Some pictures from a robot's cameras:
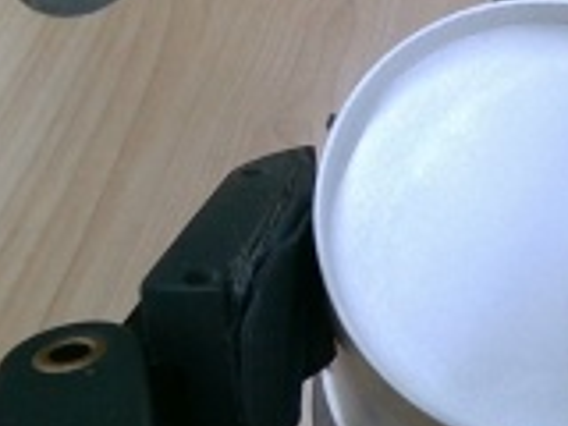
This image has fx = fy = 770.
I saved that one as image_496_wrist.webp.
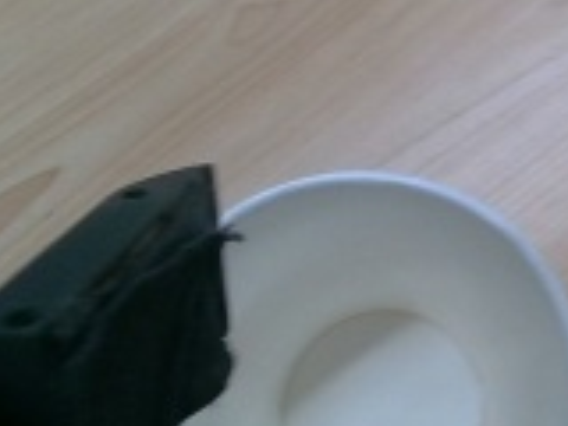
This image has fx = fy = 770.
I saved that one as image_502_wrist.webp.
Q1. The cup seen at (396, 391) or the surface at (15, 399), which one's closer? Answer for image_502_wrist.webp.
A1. The surface at (15, 399), by the look of it.

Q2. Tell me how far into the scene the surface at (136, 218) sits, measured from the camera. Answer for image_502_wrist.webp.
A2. It's 3.3 inches away.

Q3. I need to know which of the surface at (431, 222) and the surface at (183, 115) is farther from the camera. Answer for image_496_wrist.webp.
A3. That's the surface at (183, 115).

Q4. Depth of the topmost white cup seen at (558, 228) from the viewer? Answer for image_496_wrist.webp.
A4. Around 3.3 inches.

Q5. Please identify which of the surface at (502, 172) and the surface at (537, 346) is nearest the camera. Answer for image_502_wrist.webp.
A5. The surface at (537, 346) is closest.

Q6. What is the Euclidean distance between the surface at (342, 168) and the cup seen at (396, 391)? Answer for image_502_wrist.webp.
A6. approx 2.6 inches

